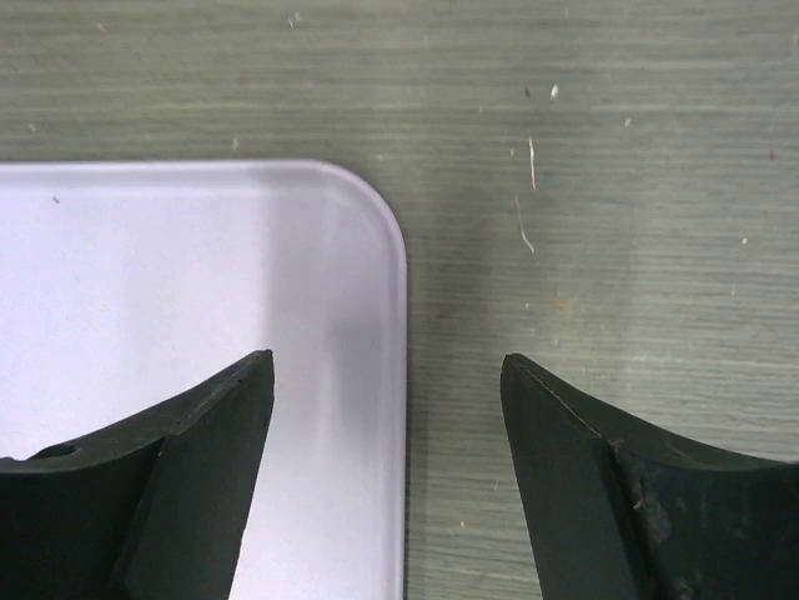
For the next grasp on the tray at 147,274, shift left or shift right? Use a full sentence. Relative to the end effector, the tray at 147,274 falls on the left.
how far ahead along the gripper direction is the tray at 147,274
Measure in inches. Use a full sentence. The tray at 147,274 lies ahead of the gripper tips, along the gripper axis, by 1.7 in.
